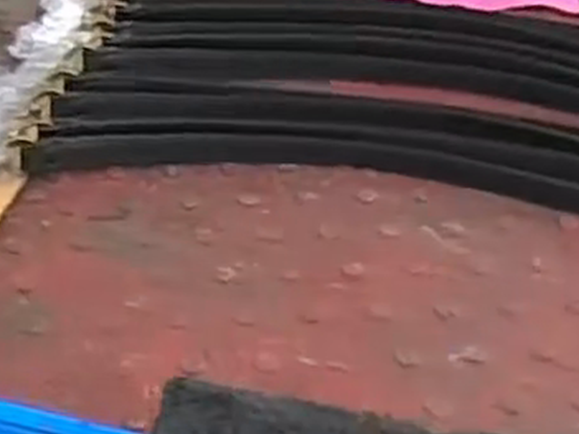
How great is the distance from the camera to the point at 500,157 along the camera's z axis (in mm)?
615

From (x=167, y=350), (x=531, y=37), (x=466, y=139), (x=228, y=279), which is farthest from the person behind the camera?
(x=531, y=37)

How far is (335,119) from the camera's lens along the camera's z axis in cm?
62.5

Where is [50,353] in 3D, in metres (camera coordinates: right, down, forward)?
(-0.105, 0.061, 0.446)

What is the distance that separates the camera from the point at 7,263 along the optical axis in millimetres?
490

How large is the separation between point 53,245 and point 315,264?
0.131 meters

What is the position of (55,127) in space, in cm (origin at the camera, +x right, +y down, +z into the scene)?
(-12.9, -4.9, 55.5)

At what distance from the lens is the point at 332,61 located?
65.6 centimetres

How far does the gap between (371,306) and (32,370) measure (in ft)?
0.523

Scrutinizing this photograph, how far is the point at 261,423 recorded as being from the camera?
0.316 metres

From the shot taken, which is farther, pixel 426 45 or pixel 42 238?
pixel 426 45

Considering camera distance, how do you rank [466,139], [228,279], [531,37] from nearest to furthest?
[228,279], [466,139], [531,37]

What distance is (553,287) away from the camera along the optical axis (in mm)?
515

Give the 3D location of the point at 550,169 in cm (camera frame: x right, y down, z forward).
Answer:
(14.6, -2.8, 61.0)

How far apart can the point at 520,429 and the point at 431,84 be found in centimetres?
26.9

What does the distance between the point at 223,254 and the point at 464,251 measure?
0.119 m

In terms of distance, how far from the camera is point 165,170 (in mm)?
565

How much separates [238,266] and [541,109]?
23.6 centimetres

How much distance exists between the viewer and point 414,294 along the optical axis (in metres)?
0.498

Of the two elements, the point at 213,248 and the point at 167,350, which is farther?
the point at 213,248

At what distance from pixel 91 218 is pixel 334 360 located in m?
0.150

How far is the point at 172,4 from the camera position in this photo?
69.1 cm

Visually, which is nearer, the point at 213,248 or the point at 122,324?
the point at 122,324
